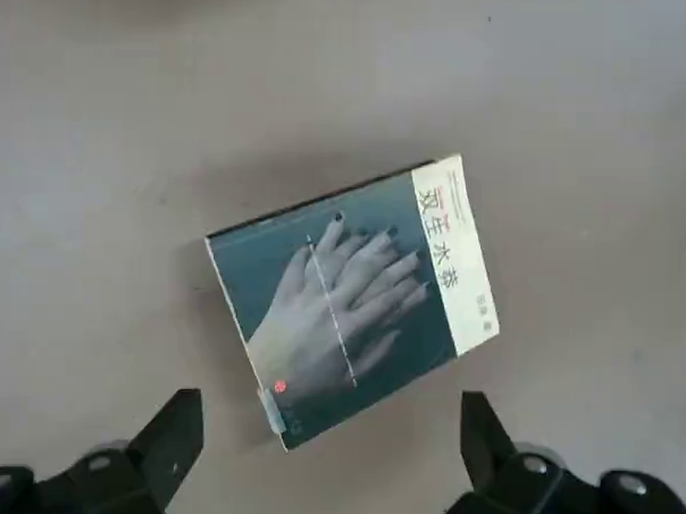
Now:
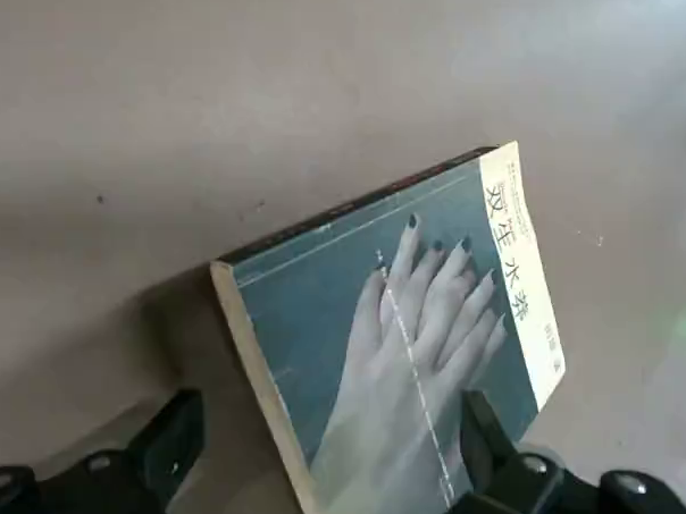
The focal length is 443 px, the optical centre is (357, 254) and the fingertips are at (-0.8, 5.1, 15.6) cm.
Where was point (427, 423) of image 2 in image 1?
[338, 339]
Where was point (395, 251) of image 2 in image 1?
[322, 235]
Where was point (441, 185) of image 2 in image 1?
[370, 192]
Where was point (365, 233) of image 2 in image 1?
[298, 224]
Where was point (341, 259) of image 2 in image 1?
[279, 238]
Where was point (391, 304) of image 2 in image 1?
[314, 266]
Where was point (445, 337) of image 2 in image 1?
[362, 290]
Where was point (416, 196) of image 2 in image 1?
[344, 201]
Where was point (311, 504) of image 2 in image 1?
[253, 366]
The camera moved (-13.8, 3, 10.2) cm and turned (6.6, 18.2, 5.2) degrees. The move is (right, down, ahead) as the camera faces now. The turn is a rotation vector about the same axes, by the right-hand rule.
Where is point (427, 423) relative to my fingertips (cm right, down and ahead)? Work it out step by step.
Same point in image 1: (338, 339)
Lens distortion: small
Corrected for the turn = (338, 339) rotated by (-6.6, -18.2, -5.2) degrees = (198, 410)
Shift in x = 198 - 427 = -229 px
Pixels from centre = 198 - 357 = -159 px
Depth = (focal length * move right - pixels from centre * move ahead) / shift = (443 * (-13.8) - (-159) * 10.2) / (-229) = (-6113.4 - (-1621.8)) / (-229) = -4491.6 / (-229) = 19.6 cm
Right of the camera = (x - centre x) * depth / focal length = (427 - 357) * 19.6 / 443 = 3.1 cm
Down from the camera = (y - centre y) * depth / focal length = (423 - 254) * 19.6 / 443 = 7.5 cm
Offset = (right, down, depth) - fingertips = (3.1, 7.5, 19.6) - (-0.8, 5.1, 15.6) = (3.9, 2.4, 4.0) cm
Between the fingers? no
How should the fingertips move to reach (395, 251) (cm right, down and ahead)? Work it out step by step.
Same point in image 1: (322, 235)
Lens distortion: small
Corrected for the turn = (322, 235) rotated by (-6.6, -18.2, -5.2) degrees = (172, 297)
Shift in x = 172 - 395 = -223 px
Pixels from centre = 172 - 357 = -185 px
Depth = (focal length * move right - pixels from centre * move ahead) / shift = (443 * (-13.8) - (-185) * 10.2) / (-223) = (-6113.4 - (-1887)) / (-223) = -4226.4 / (-223) = 19.0 cm
Right of the camera = (x - centre x) * depth / focal length = (395 - 357) * 19.0 / 443 = 1.6 cm
Down from the camera = (y - centre y) * depth / focal length = (251 - 254) * 19.0 / 443 = -0.1 cm
Offset = (right, down, depth) - fingertips = (1.6, -0.1, 19.0) - (-0.8, 5.1, 15.6) = (2.4, -5.2, 3.4) cm
Between the fingers? no
